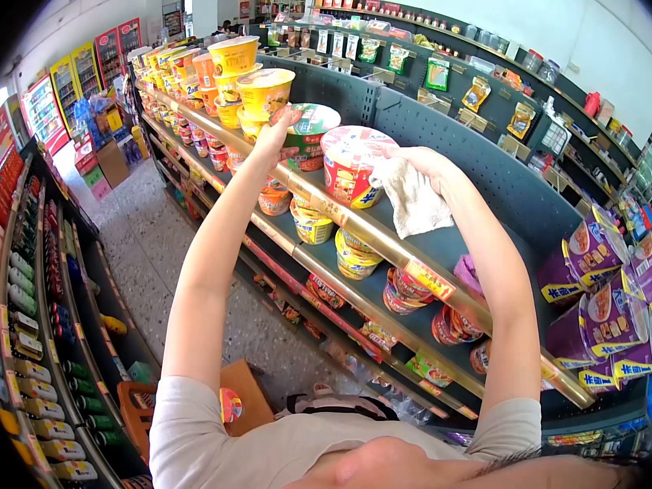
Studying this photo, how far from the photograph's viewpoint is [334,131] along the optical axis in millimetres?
445

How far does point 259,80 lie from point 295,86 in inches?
12.93

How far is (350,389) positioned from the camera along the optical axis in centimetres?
129.6

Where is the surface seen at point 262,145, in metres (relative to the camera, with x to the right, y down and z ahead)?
(-0.104, -0.159, 0.373)

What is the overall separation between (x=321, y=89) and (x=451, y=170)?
0.532 metres

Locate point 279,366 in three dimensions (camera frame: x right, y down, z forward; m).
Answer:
(-0.279, 0.709, 1.328)

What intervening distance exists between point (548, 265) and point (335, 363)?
117.2cm

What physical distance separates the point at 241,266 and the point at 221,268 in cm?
139.8

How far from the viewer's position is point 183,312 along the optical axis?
0.246 metres

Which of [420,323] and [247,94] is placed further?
[420,323]

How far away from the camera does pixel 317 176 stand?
1.676ft

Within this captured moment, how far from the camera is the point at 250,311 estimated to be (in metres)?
1.519

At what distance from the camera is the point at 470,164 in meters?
0.482

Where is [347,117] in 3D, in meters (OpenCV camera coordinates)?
(0.058, -0.373, 0.670)

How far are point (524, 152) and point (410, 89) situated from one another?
1.509m

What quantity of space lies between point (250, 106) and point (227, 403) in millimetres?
901

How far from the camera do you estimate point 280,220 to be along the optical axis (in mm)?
821

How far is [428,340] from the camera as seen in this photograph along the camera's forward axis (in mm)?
631

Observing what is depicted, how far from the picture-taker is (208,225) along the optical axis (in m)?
0.315
